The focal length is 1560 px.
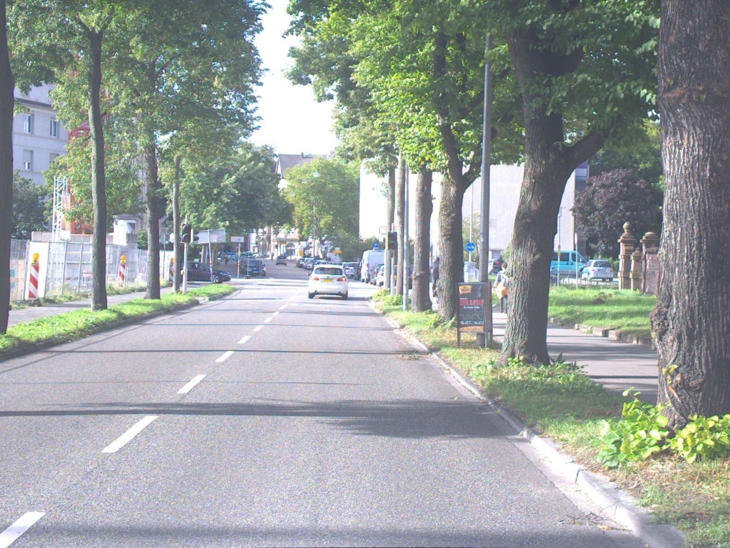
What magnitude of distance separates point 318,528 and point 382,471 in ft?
8.32

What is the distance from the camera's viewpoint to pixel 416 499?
1050 cm

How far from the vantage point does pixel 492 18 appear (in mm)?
20130

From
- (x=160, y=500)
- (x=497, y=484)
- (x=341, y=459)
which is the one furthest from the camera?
(x=341, y=459)

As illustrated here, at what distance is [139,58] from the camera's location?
41.2 metres

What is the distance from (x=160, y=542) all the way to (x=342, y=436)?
5733 millimetres

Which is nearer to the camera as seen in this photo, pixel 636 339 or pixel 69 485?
pixel 69 485

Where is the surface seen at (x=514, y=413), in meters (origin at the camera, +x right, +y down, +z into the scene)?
(1.56, 1.44, 16.29)

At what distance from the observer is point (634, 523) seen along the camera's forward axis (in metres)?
9.37

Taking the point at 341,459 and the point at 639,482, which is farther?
the point at 341,459

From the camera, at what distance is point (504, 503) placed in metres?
10.5

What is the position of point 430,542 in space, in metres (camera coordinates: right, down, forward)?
(0.37, 1.51, 8.90)

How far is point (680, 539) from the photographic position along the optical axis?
339 inches

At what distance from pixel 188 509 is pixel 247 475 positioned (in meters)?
1.86

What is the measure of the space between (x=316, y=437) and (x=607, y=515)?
474 centimetres

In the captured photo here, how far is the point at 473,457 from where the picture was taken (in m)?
12.9

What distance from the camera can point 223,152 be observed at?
53746mm

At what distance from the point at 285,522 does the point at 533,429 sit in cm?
534

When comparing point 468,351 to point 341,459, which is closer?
point 341,459

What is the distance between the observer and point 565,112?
62.3ft

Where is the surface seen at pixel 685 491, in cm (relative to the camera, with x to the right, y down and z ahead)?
(203, 136, 988)

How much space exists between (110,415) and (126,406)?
1.24 metres

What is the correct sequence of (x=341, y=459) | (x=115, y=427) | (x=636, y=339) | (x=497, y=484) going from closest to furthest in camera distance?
(x=497, y=484) → (x=341, y=459) → (x=115, y=427) → (x=636, y=339)
